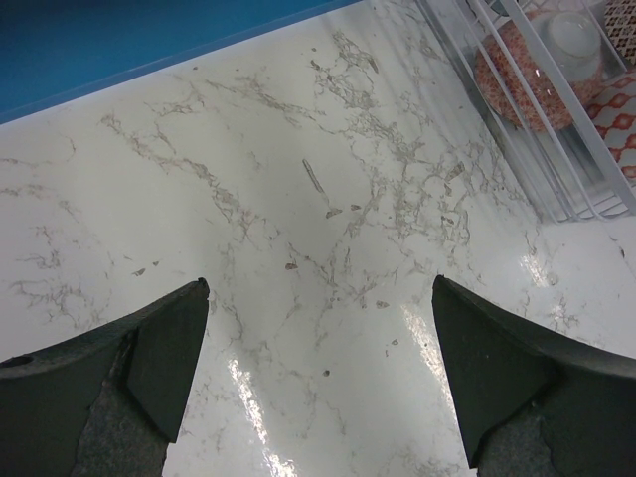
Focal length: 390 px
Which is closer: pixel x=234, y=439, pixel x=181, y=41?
pixel x=234, y=439
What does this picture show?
A robot gripper's two dark fingers are over a white marble-patterned surface, with a rack of patterned items in the top right corner.
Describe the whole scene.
A glossy white surface with grey marble veining fills most of the view, with bright reflections near the bottom. Two dark gripper fingers reach in from the lower corners. A blue object runs along the top left, and a pale rack holding patterned items sits at the top right.
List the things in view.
Two dark gripper fingers, a marble-patterned surface, a blue object, and a pale rack holding patterned items.
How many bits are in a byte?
Eight bits
